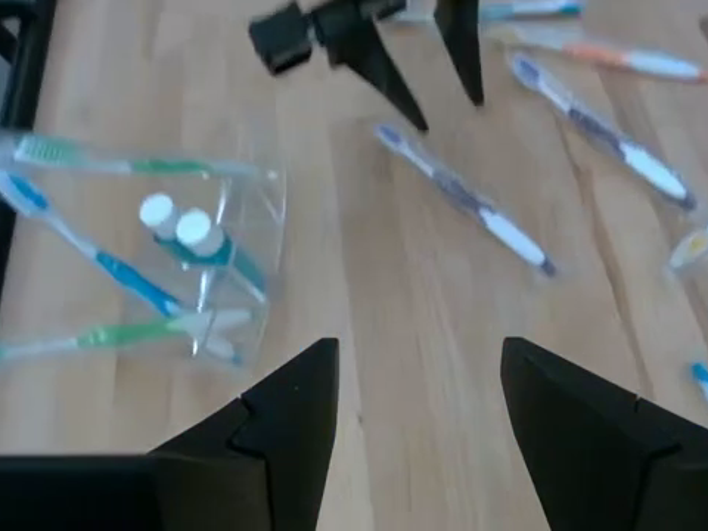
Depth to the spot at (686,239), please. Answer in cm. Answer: 32.7
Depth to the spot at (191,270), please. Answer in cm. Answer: 39.1
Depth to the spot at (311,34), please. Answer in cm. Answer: 28.4
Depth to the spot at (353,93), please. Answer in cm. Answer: 43.1
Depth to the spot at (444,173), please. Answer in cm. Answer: 38.3
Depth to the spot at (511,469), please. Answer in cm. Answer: 29.5
